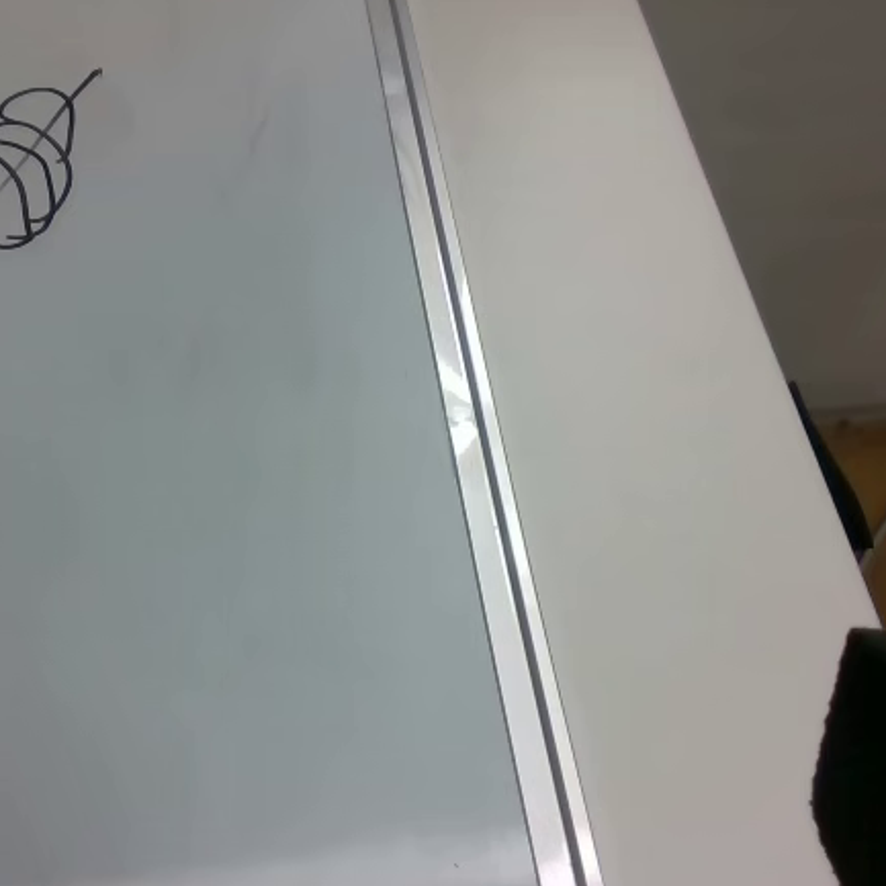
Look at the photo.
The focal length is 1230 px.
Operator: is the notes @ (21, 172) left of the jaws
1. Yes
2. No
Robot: 1
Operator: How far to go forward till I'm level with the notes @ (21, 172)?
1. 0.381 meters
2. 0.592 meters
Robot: 1
